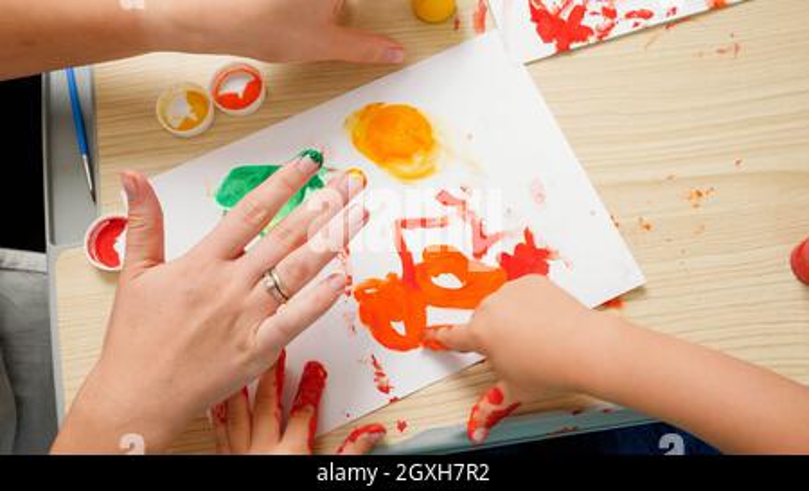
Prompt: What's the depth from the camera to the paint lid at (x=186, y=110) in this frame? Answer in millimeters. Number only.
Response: 660

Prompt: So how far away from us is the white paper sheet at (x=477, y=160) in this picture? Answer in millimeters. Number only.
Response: 655

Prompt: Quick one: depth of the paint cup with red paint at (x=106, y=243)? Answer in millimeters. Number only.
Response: 641

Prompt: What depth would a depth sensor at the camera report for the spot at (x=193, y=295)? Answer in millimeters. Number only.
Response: 599

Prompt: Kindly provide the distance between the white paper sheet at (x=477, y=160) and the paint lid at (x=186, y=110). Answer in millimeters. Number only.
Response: 211

